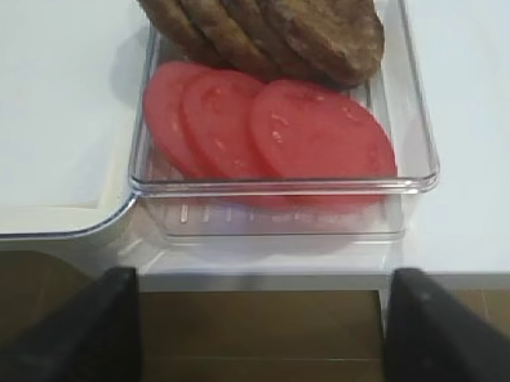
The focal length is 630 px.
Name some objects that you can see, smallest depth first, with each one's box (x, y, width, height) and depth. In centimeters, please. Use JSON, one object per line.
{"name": "red tomato slice", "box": [143, 62, 69, 116], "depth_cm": 28.7}
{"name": "red tomato slice", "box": [181, 71, 89, 108], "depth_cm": 29.8}
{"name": "red tomato slice", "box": [249, 80, 147, 132], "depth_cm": 30.5}

